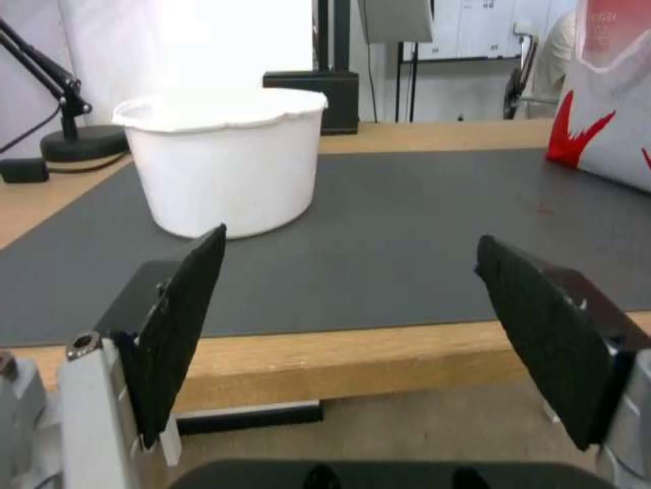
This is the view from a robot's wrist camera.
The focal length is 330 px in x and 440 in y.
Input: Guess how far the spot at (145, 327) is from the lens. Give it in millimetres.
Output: roughly 80 mm
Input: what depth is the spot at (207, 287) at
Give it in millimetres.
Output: roughly 116 mm
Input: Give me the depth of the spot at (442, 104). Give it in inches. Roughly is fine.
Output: roughly 121 in
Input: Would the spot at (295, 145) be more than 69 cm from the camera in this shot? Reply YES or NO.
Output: NO
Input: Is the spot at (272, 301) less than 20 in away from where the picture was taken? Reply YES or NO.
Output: YES
